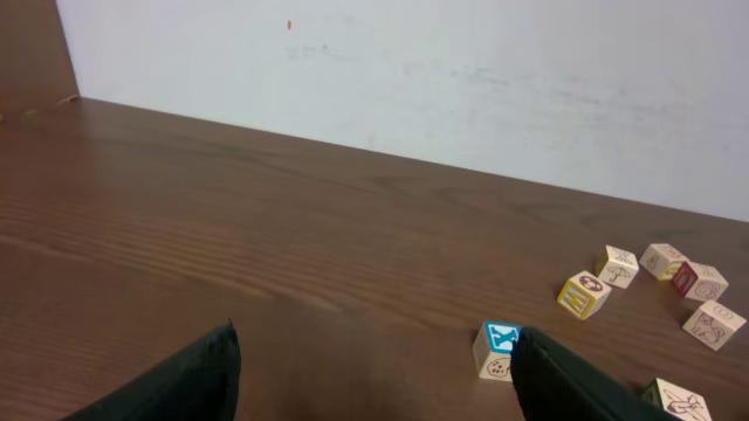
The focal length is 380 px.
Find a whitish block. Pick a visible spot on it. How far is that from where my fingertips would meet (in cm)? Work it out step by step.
Where the fingertips would meet: at (373, 345), depth ~ 9.5 cm
Whitish block: at (497, 337), depth ~ 28.1 cm
Ahead = object depth - fingertip depth = 28.1 - 9.5 = 18.6 cm
Right of the fingertips ~ 9.1 cm
Down from the fingertips ~ 6.0 cm
Straight-line distance = sqrt(ahead**2 + right**2 + down**2) = sqrt(18.6**2 + 9.1**2 + 6.0**2) = 21.6 cm
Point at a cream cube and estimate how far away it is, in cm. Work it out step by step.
Pixel: (661, 259)
Edges: (652, 273), (672, 248)
Span in the image = sqrt((672 - 652)**2 + (273 - 248)**2) = 32 px
Actual span ~ 3.5 cm
Depth = focal length * actual span / span in the image = 380 * 3.5 / 32 = 41.6 cm
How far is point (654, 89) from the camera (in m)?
0.514
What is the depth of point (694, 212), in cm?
59.7
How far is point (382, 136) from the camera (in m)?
0.599
